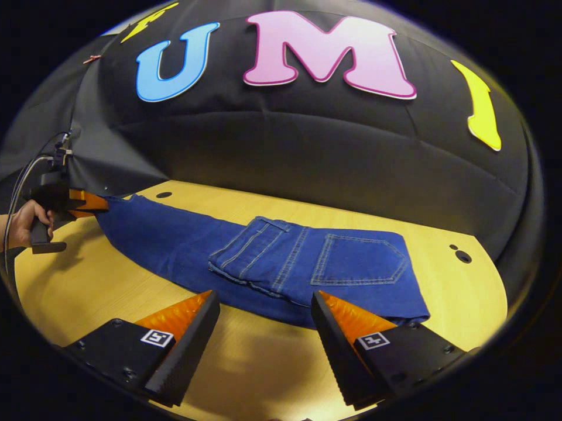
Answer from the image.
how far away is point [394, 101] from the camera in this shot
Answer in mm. 262 millimetres
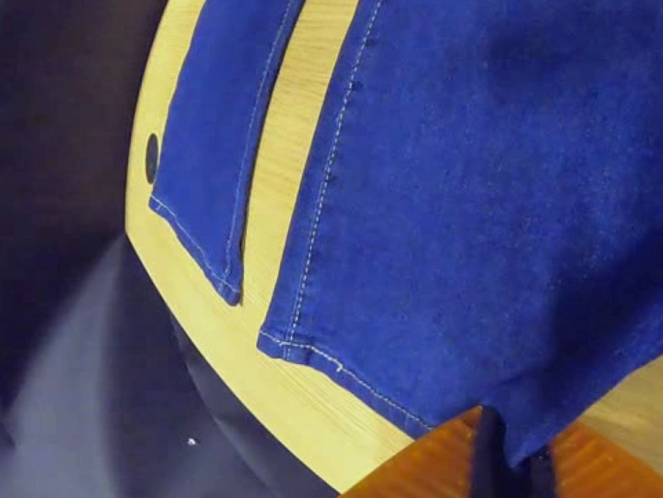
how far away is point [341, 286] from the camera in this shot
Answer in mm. 180 millimetres
